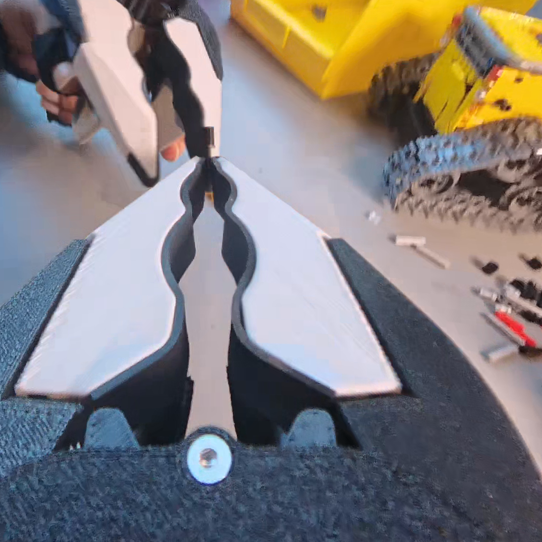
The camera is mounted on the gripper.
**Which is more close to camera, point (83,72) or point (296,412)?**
point (296,412)

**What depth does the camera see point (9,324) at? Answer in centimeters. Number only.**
7.1

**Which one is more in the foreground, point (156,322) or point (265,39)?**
point (156,322)

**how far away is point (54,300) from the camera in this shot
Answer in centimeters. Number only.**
7.6

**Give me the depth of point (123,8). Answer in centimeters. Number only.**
16.2

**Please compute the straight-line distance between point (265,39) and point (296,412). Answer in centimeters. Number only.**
42.7

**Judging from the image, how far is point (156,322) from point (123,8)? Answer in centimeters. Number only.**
16.6

